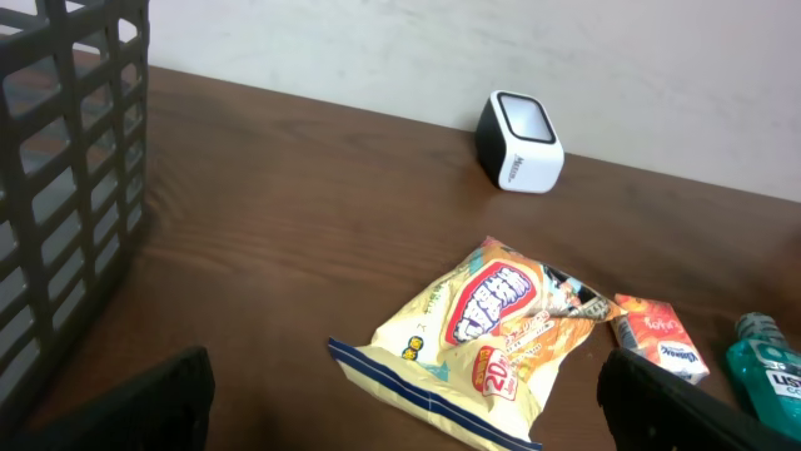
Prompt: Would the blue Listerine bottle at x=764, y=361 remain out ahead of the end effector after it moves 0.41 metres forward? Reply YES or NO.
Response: NO.

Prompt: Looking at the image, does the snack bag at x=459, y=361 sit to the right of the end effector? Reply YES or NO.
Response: YES.

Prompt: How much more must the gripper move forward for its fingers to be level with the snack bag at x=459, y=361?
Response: Approx. 12.0 centimetres.

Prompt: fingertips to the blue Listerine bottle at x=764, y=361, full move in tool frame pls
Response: Right by 28.6 centimetres, down by 16.4 centimetres, forward by 16.9 centimetres.

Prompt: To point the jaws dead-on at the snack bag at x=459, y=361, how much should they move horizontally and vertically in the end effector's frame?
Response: Right by 3.6 centimetres, down by 11.5 centimetres.

